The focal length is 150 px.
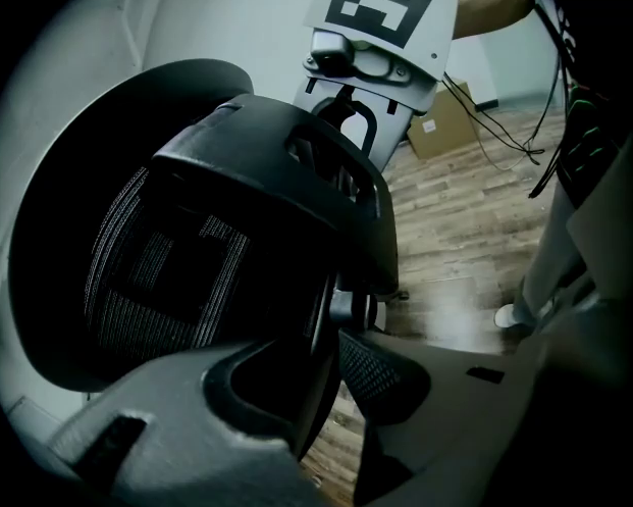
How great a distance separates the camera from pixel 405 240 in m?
1.059

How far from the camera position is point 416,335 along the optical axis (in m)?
0.733

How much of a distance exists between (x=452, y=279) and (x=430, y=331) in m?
0.326

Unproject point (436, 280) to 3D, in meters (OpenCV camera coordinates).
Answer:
(0.730, 0.162, 0.794)

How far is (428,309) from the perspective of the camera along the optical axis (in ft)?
2.472

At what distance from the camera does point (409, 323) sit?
79.3cm

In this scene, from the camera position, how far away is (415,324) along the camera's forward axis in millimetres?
765

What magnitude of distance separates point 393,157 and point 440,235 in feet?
3.925

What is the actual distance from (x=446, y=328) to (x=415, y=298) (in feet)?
0.844

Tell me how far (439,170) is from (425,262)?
2.934 feet

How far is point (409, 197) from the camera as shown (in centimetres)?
118.3

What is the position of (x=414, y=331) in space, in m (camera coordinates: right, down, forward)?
(0.567, 0.449, 0.753)

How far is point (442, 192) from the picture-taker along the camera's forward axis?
38.37 inches

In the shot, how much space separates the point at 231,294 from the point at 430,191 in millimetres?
1721

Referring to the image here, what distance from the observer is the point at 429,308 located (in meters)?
0.753

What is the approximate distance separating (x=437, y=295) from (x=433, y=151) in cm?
134.0

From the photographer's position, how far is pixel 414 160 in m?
1.298

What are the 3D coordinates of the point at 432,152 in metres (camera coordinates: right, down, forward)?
(1.127, -0.971, 1.119)
